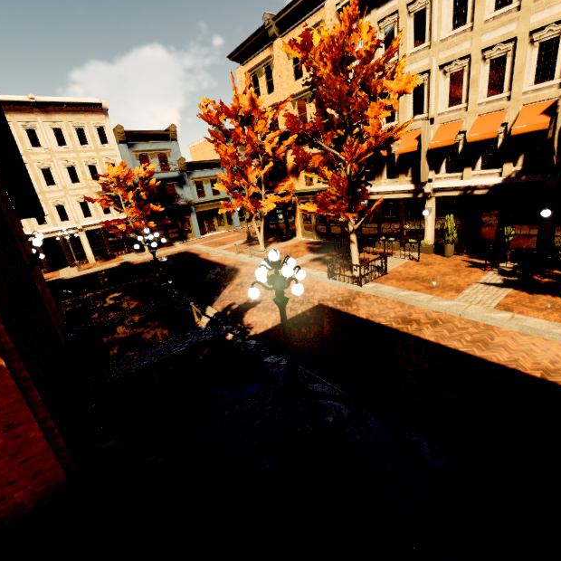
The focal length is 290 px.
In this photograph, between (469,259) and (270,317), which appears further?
(469,259)

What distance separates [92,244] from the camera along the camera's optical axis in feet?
90.1

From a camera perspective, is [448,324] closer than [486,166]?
Yes

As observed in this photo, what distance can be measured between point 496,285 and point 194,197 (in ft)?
95.1

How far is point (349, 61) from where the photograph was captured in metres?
10.0

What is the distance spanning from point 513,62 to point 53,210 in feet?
106

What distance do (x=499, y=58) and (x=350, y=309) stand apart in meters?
12.2

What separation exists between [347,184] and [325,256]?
7311 millimetres

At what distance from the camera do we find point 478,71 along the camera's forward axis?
12.5 metres

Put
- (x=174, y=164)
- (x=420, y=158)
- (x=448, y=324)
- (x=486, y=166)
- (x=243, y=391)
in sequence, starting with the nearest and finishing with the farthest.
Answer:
(x=243, y=391)
(x=448, y=324)
(x=486, y=166)
(x=420, y=158)
(x=174, y=164)

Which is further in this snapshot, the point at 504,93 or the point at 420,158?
the point at 420,158

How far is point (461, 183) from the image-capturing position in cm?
1415

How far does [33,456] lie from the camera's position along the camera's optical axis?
17.6ft

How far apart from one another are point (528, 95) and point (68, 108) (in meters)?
31.4

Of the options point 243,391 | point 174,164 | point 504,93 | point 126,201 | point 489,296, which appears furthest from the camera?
point 174,164

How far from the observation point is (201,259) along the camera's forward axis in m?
23.4

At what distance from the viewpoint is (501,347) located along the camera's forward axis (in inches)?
313

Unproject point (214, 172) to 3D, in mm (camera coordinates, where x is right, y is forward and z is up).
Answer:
(-7388, 32905, 12229)

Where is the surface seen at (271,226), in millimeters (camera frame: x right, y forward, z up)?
(-796, 27777, 5157)

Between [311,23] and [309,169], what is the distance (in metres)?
12.2

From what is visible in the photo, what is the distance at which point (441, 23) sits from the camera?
13.1 m

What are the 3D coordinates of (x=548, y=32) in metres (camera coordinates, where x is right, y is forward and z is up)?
(9.93, 10.66, 9.18)

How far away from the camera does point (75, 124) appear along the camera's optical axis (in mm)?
25095
